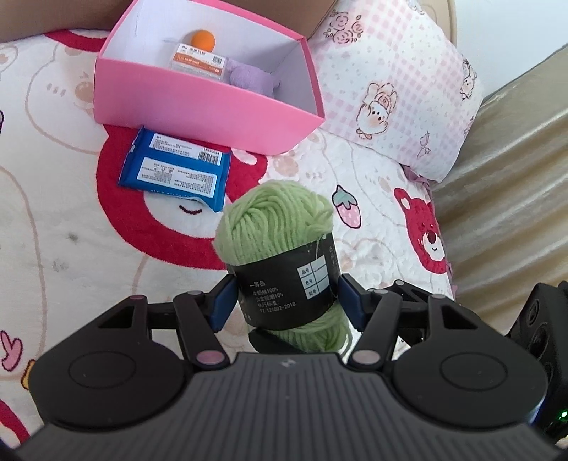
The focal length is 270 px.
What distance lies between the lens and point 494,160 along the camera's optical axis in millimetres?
744

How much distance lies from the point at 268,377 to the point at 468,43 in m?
0.88

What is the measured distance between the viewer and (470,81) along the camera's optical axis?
532 millimetres

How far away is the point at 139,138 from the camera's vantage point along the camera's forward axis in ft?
0.86

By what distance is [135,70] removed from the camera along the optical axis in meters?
0.19

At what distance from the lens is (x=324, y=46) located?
0.41m

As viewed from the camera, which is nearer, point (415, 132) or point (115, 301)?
point (115, 301)

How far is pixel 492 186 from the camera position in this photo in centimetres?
75.9

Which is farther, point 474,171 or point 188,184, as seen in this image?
point 474,171

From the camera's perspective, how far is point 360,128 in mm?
507

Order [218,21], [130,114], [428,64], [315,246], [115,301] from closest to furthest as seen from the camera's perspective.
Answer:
[315,246] → [115,301] → [130,114] → [218,21] → [428,64]

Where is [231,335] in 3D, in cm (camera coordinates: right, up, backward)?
(-5.7, -12.1, -25.4)

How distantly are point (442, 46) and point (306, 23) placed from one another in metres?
0.34

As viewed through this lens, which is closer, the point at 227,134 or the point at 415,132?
the point at 227,134

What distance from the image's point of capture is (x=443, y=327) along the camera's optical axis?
0.212ft

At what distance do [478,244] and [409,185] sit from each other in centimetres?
44.0

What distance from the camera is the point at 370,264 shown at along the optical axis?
42.1 centimetres

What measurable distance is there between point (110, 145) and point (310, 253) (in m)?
0.27

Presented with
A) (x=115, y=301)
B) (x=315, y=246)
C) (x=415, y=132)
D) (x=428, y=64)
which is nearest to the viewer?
(x=315, y=246)

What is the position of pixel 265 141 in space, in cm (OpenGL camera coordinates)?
(-2.8, 10.5, -34.6)

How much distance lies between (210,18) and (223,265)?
36.5cm

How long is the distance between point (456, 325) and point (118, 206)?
0.29m

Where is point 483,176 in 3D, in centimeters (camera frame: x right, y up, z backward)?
(74.8, 16.4, -79.7)
